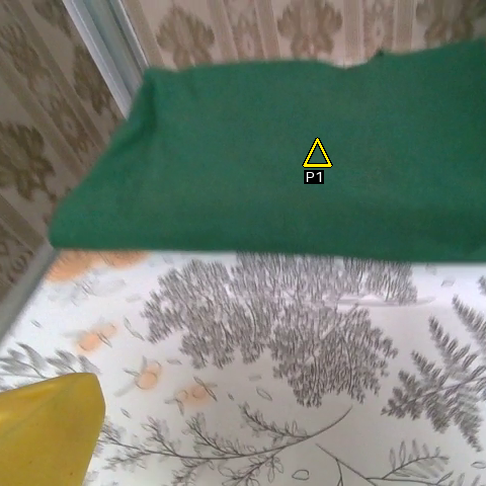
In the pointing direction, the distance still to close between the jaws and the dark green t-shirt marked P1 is 8.0 inches.
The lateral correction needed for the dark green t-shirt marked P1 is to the right.
